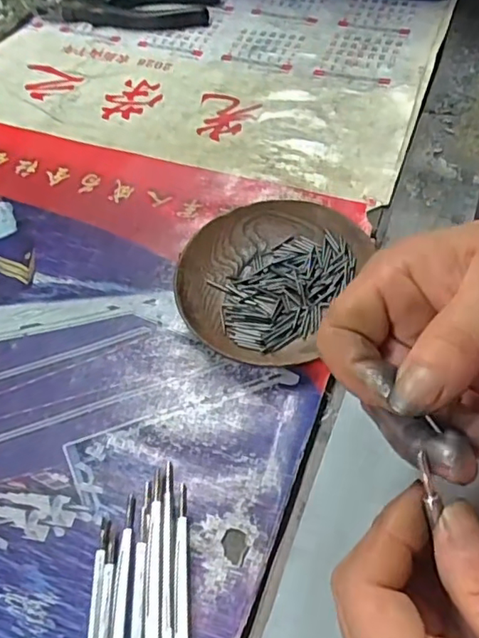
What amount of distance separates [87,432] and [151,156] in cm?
21.2

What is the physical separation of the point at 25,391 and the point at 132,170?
177 mm

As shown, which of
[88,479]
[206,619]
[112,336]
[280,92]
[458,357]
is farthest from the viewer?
[280,92]

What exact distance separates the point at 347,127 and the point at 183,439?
26.1cm

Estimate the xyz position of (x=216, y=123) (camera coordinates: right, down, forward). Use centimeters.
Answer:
(-1.7, -15.0, 43.3)

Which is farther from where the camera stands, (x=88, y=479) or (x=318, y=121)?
(x=318, y=121)

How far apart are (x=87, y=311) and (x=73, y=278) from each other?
0.029m

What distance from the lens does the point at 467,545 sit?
18.3 cm

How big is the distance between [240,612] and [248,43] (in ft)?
1.412

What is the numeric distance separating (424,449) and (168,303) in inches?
7.79

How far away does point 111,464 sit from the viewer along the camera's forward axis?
302 millimetres

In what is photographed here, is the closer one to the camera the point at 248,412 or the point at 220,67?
the point at 248,412

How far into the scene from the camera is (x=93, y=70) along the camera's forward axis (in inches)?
18.91

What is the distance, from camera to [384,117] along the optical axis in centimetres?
42.1

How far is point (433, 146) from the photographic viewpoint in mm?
402

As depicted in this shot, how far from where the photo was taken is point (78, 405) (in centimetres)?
32.0

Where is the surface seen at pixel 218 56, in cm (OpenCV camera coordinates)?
(-1.8, -22.4, 47.8)

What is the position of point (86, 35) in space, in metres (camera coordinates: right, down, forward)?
(-0.137, -0.255, 0.506)

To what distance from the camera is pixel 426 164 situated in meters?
0.394

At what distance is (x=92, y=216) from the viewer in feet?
1.294

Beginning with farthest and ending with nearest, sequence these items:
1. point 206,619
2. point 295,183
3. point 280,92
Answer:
point 280,92
point 295,183
point 206,619

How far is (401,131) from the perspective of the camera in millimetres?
410

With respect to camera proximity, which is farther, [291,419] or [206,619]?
[291,419]
